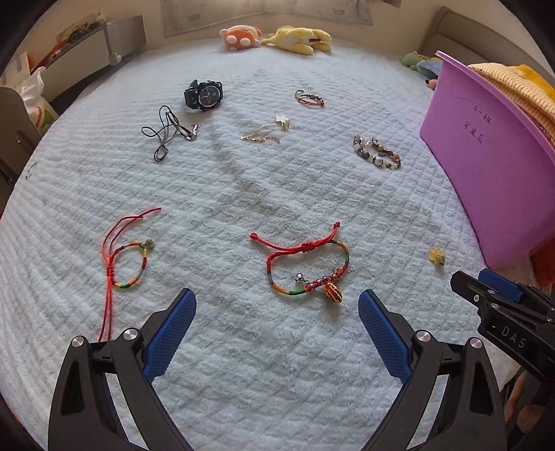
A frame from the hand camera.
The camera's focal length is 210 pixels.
**From this vantage point, how far off is the spot at pixel (172, 161)?
[a] 49.0 centimetres [b] 23.0 centimetres [c] 104.3 centimetres**
b

**From this vantage point, how far off is the spot at pixel (399, 316)?
[a] 13.8 centimetres [b] 8.1 centimetres [c] 40.0 centimetres [d] 23.5 centimetres**
b

**From this vantage point, how far off is the spot at pixel (247, 138)?
[a] 43.1 centimetres [b] 25.4 centimetres**
b

